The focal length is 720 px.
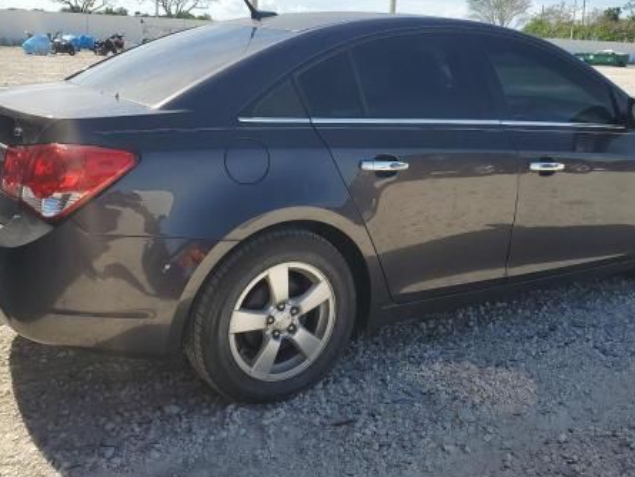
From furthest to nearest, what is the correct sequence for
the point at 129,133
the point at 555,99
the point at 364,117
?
the point at 555,99
the point at 364,117
the point at 129,133

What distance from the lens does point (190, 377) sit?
11.2ft

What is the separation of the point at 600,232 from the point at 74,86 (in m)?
2.91

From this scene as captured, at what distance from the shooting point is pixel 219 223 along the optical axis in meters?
2.81

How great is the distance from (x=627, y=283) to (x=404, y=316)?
2.03 meters

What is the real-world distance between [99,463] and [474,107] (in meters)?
2.30

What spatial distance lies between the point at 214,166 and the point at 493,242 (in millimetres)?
1539

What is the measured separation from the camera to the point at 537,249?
380 cm

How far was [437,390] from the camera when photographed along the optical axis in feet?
10.9

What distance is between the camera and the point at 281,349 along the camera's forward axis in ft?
10.5

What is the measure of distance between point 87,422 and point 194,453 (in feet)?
1.64

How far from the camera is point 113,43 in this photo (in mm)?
47192

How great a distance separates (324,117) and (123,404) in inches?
58.8

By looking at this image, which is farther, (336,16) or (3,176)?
(336,16)

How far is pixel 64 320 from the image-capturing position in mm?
2769

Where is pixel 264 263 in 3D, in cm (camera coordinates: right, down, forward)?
(-21, 10, 296)

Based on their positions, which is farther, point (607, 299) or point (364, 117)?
point (607, 299)

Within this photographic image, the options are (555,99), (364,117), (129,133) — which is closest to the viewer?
(129,133)

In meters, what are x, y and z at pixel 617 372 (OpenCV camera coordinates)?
(1.48, 0.66, 3.54)

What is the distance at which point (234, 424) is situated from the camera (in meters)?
3.03

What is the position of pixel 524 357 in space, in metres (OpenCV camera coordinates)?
(1.05, 0.60, 3.65)

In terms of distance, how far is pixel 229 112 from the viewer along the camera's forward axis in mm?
2918

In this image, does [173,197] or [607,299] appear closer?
[173,197]
